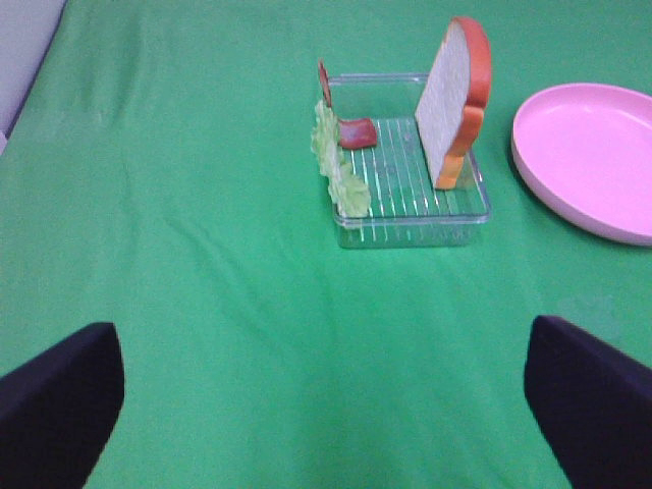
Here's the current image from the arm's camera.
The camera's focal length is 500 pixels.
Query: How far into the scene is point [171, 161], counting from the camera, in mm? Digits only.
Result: 509
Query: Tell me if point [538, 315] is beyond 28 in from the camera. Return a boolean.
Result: false
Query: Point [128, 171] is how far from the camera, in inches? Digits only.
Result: 19.6
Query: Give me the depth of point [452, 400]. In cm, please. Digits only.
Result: 37.8
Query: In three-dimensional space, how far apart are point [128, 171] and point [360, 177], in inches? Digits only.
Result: 9.0
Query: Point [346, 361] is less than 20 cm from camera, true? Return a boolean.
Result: false
